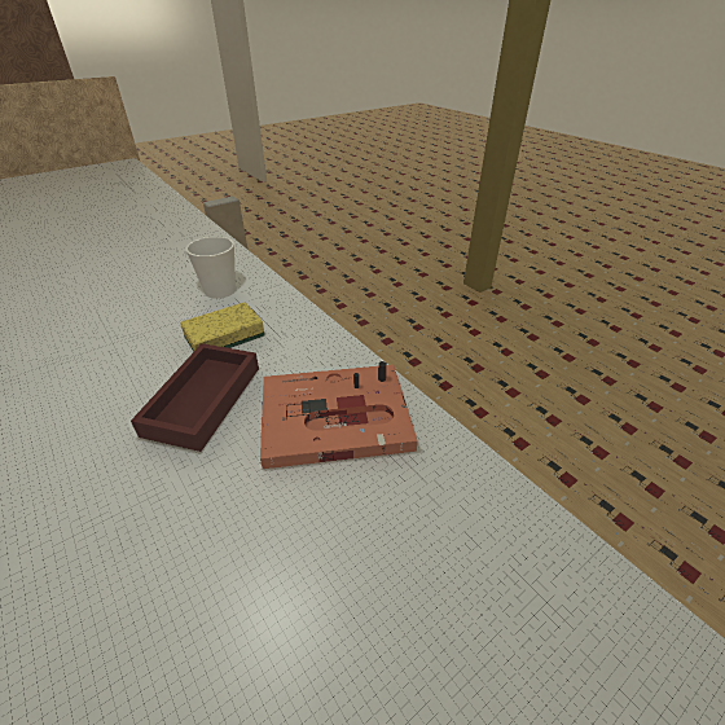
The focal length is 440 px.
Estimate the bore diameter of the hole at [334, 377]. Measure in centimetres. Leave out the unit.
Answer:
1.8
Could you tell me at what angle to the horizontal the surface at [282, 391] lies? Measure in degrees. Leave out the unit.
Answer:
0
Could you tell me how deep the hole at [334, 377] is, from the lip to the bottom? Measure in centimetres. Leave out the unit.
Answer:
0.4
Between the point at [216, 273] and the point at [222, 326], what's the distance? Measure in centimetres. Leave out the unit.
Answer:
11.9
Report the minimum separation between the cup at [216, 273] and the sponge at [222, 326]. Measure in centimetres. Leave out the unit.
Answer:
6.7
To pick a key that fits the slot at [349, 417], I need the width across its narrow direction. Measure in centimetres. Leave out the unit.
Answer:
3.0
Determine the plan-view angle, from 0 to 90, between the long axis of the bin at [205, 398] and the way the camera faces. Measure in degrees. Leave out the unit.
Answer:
15
